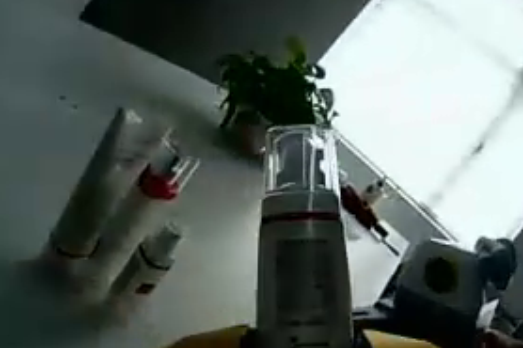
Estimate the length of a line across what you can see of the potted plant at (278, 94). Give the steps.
Real size ≈ 28.6 cm
Edges: (224, 109), (316, 84)
Size in the image = √((316 − 224)² + (109 − 84)²) = 95 px
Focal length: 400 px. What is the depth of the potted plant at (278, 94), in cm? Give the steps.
Distance from the camera = focal length × real size ÷ size in the image = 400 × 28.6 ÷ 95 = 120.4 cm
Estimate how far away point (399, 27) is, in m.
2.616
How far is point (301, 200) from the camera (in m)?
0.129
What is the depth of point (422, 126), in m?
2.493
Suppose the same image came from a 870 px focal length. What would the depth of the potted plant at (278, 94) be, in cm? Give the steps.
Distance from the camera = focal length × real size ÷ size in the image = 870 × 28.6 ÷ 95 = 261.9 cm
